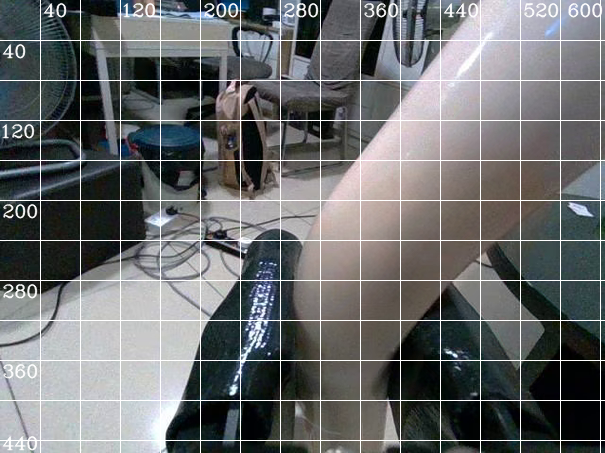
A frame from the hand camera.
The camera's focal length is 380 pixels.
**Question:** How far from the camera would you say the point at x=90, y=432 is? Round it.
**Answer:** approximately 73 cm

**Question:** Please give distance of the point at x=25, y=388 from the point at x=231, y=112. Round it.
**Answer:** approximately 99 cm

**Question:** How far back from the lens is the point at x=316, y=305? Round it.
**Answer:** approximately 6 cm

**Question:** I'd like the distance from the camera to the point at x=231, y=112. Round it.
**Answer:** approximately 137 cm

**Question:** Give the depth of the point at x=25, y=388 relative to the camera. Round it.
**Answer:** approximately 78 cm

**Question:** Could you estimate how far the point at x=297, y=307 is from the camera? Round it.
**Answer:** approximately 6 cm

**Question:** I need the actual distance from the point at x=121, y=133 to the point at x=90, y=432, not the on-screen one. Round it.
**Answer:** approximately 100 cm

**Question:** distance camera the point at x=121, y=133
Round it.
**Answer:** approximately 139 cm

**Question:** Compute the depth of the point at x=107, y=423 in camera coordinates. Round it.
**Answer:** approximately 75 cm

